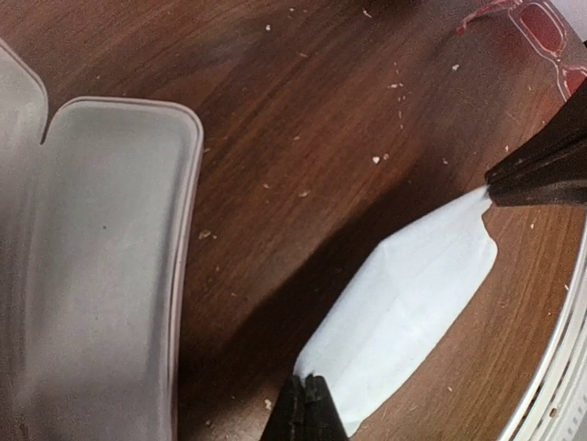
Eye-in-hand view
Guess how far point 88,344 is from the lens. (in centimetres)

about 9.7cm

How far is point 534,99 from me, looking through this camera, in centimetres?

about 19.3cm

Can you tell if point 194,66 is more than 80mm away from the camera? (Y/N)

Y

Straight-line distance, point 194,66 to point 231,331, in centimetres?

about 12.0cm

